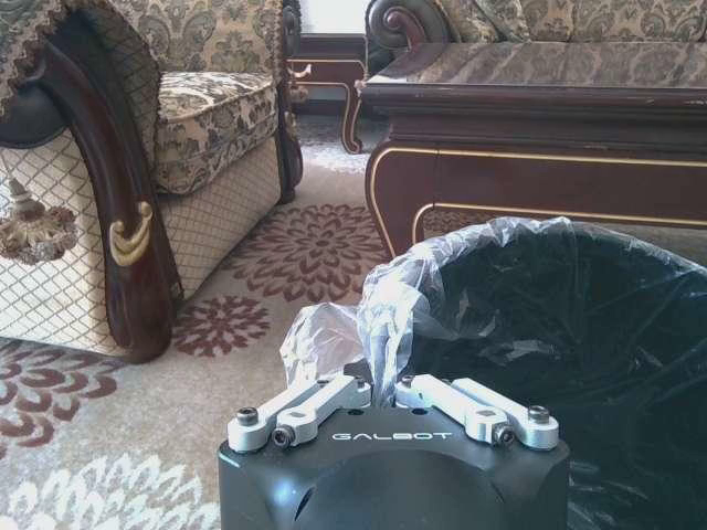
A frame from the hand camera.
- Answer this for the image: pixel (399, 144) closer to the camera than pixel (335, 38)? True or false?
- True.
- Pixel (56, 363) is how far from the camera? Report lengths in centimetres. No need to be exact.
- 83 cm.
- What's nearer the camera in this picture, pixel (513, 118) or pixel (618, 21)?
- Pixel (513, 118).
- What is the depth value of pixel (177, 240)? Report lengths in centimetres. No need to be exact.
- 87 cm.
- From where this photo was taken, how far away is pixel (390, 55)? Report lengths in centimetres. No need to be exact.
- 168 cm.
